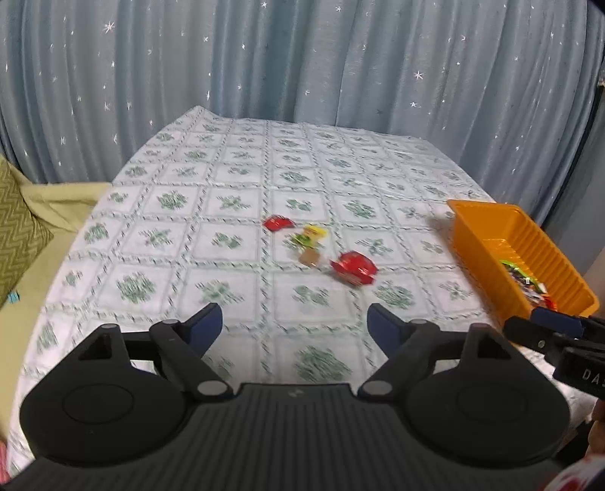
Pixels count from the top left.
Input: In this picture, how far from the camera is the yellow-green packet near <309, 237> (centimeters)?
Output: 37.3 cm
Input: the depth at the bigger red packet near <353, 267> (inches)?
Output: 11.9 in
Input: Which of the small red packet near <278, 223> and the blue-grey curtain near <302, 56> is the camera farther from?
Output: The blue-grey curtain
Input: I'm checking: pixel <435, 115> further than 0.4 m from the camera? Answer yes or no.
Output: Yes
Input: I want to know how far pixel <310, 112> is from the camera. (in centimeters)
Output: 77.3 cm
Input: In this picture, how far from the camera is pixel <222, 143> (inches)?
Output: 23.1 in
